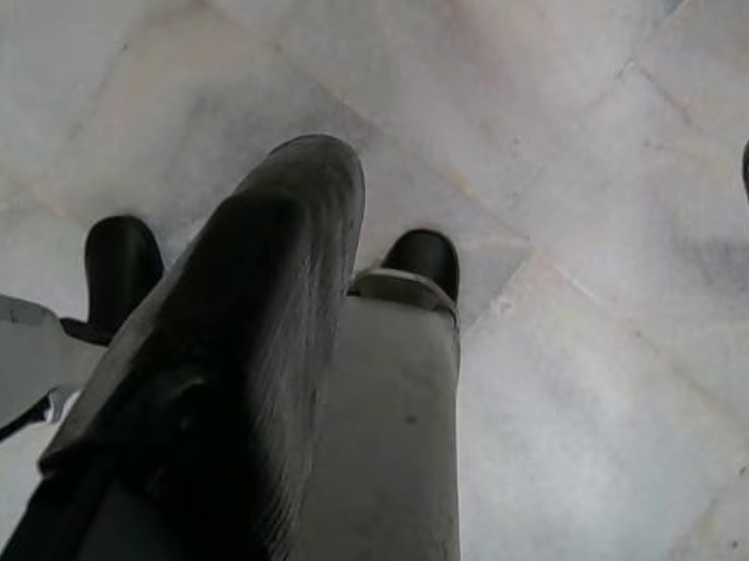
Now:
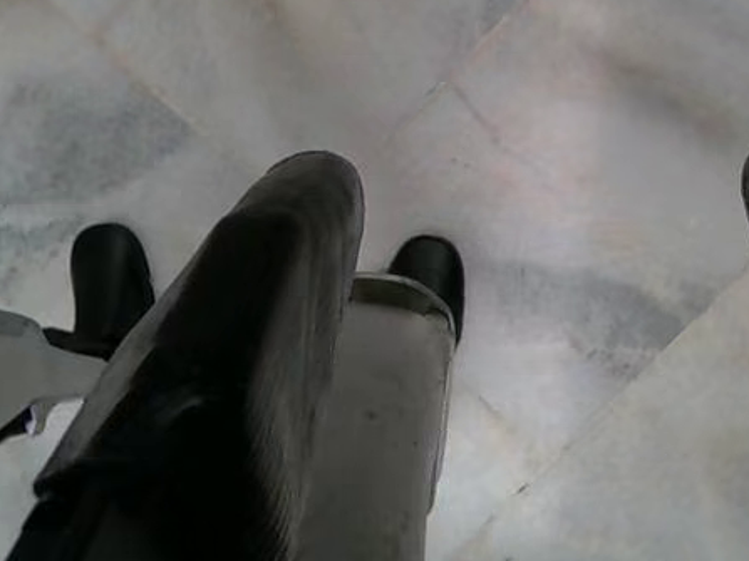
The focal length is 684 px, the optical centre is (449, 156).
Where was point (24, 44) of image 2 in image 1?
[200, 57]
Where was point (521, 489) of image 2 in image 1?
[743, 470]
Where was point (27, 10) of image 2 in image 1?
[201, 23]
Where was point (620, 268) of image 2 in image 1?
out of view
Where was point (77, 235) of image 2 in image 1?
hidden
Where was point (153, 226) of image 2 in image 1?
hidden
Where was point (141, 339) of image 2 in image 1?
on the gripper
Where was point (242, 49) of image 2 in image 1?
[423, 46]
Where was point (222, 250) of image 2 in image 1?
on the gripper
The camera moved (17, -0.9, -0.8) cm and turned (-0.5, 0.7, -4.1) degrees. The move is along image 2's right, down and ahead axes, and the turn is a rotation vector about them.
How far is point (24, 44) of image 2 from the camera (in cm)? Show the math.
In image 1: (200, 57)
Lens distortion: small
Corrected for the turn = (200, 57) rotated by (0.5, -0.7, 4.1) degrees = (198, 32)
Disparity in x = 198 - 24 = 174 px
Pixels from centre = 198 - 449 = -251 px
Depth = (focal length * move right - pixels from centre * move ahead) / disparity = (684 * 17 - (-251) * (-0.8)) / 174 = (11628 - 200.8) / 174 = 11427.2 / 174 = 65.7 cm
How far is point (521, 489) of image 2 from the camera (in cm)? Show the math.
In image 1: (743, 470)
Lens distortion: small
Corrected for the turn = (743, 470) rotated by (0.5, -0.7, 4.1) degrees = (709, 481)
Disparity in x = 709 - 521 = 188 px
Pixels from centre = 709 - 449 = 260 px
Depth = (focal length * move right - pixels from centre * move ahead) / disparity = (684 * 17 - 260 * (-0.8)) / 188 = (11628 - (-208)) / 188 = 11836 / 188 = 63.0 cm
